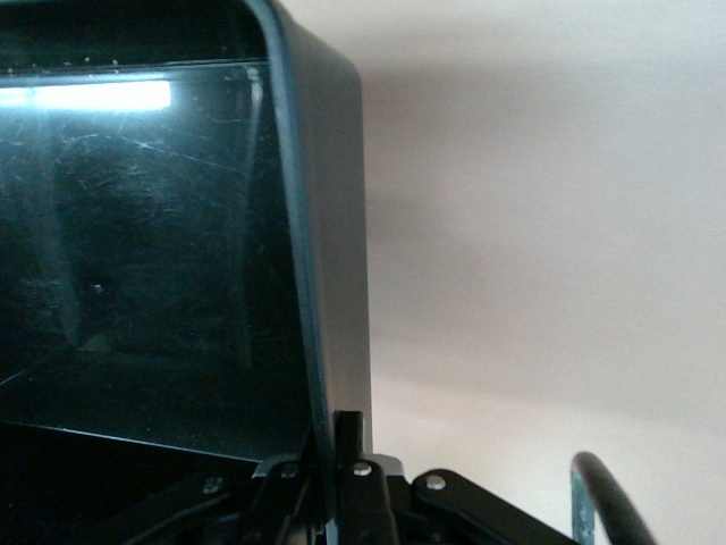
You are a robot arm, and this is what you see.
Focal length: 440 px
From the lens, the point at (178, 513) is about 9.9 cm away.
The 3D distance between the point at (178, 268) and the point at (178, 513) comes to 15.8 cm.
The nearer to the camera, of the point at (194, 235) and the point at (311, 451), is the point at (311, 451).
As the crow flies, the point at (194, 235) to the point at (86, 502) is 15.4 cm.
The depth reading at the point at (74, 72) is 19.9 cm.
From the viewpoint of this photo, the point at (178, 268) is 23.4 cm away.
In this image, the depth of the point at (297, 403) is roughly 24.8 cm.
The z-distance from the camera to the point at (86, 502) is 23.1 cm.
